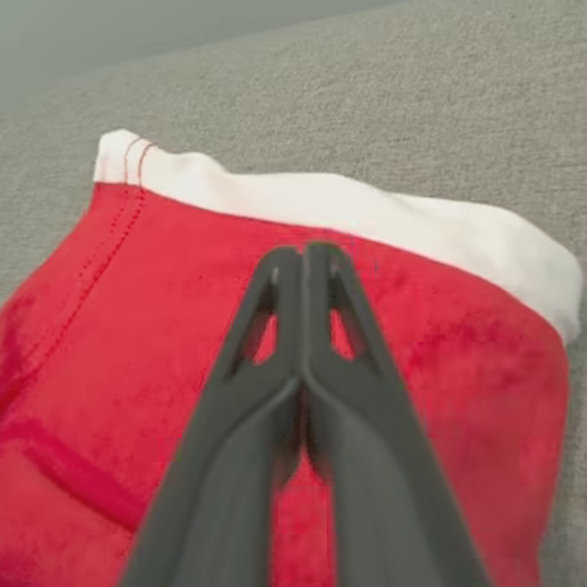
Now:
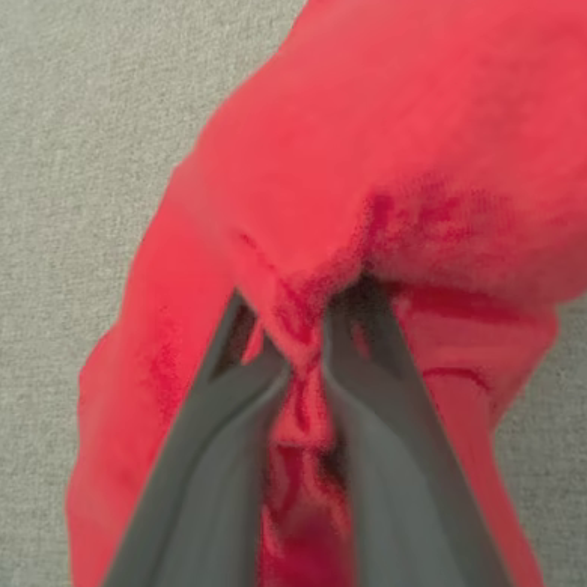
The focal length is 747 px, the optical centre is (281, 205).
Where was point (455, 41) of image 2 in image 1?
moved
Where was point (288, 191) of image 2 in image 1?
moved
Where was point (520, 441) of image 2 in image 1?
out of view
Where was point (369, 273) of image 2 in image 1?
moved
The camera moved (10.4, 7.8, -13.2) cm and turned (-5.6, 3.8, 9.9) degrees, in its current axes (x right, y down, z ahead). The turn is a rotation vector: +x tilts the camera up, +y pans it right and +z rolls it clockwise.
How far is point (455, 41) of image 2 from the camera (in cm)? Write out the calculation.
In image 1: it moved, so can't triangulate
Depth ≈ 9.9 cm
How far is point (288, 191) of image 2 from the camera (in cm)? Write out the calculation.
In image 1: it moved, so can't triangulate
Depth ≈ 9.0 cm
